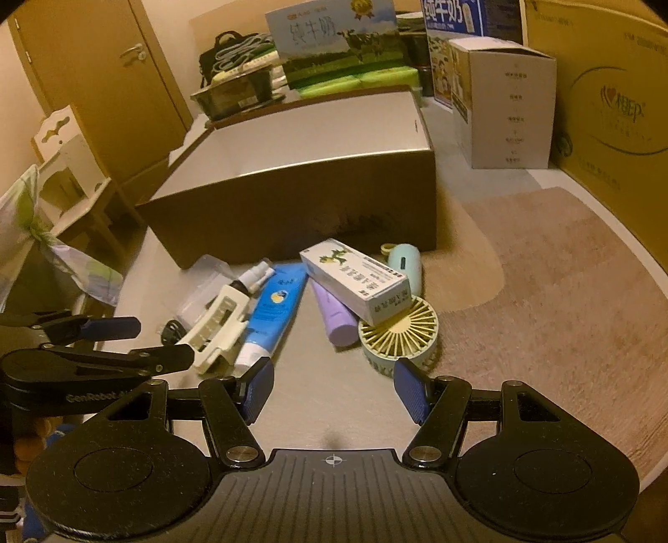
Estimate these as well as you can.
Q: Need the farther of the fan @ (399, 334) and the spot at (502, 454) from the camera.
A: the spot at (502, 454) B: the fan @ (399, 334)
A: B: the fan @ (399, 334)
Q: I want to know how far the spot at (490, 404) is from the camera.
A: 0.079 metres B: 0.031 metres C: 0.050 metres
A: A: 0.079 metres
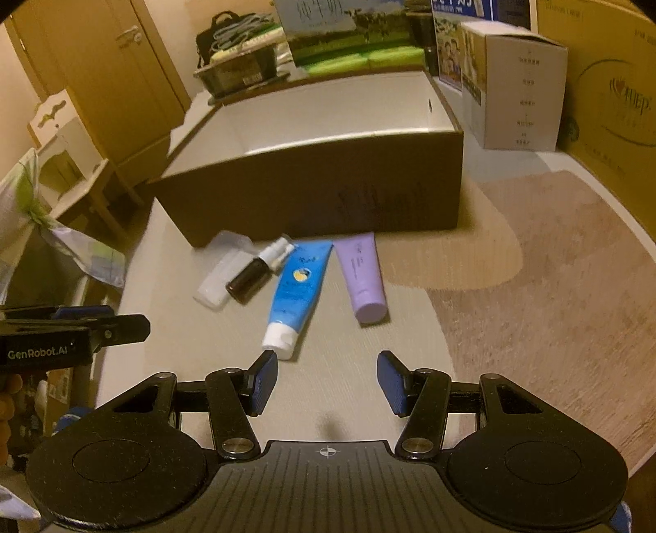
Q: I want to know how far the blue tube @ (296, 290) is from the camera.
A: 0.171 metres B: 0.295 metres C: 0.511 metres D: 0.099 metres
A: B: 0.295 metres
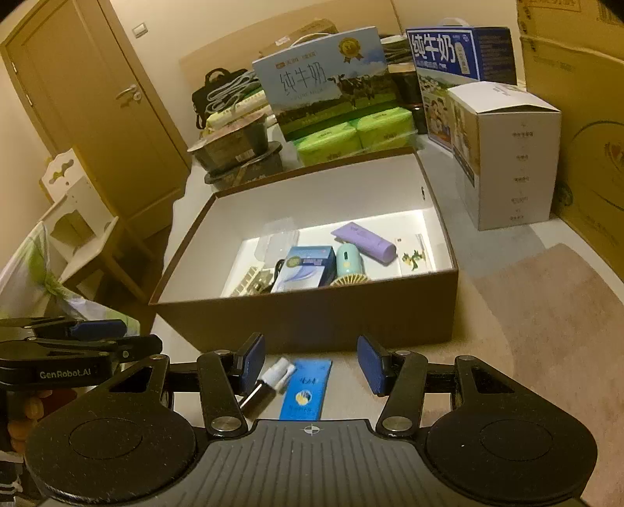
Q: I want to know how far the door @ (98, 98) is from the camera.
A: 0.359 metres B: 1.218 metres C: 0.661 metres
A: B: 1.218 metres
